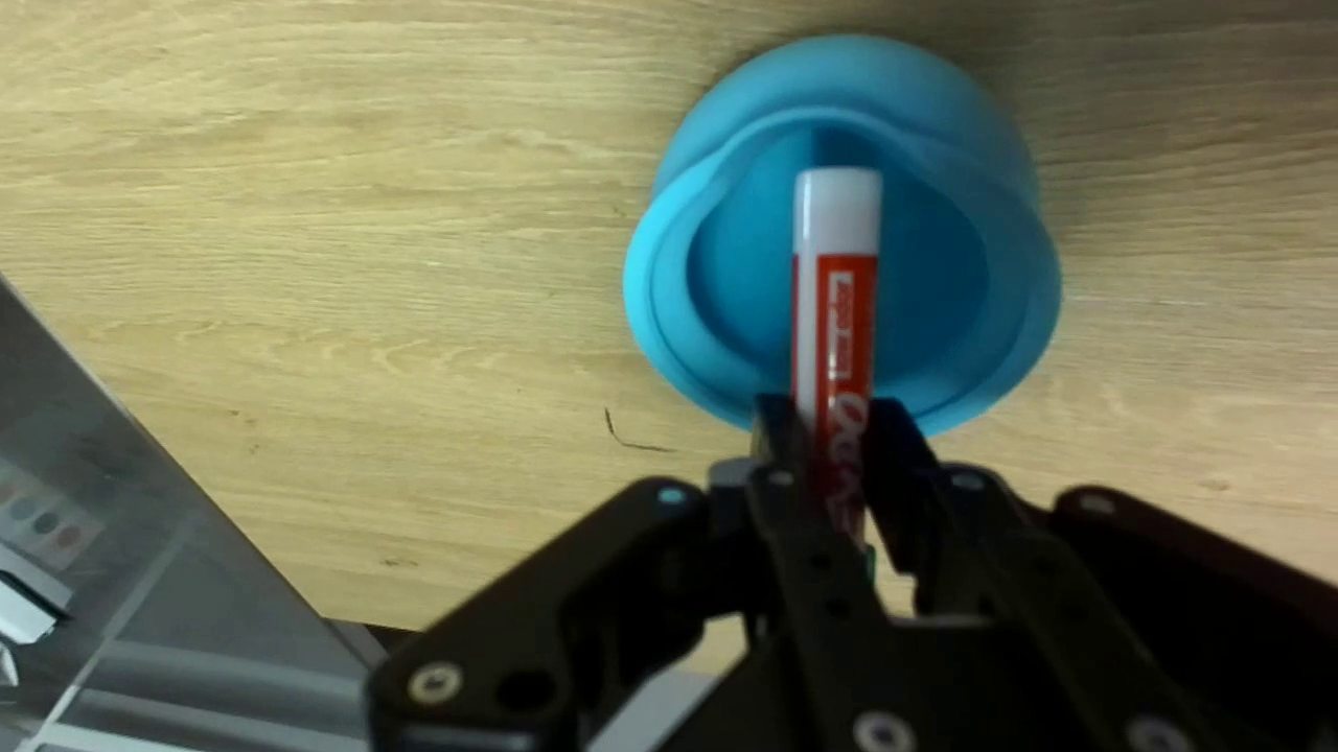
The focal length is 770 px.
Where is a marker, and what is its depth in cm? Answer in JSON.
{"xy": [838, 191], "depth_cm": 15.1}
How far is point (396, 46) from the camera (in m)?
0.230
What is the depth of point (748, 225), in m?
0.219
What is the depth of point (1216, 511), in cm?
31.3
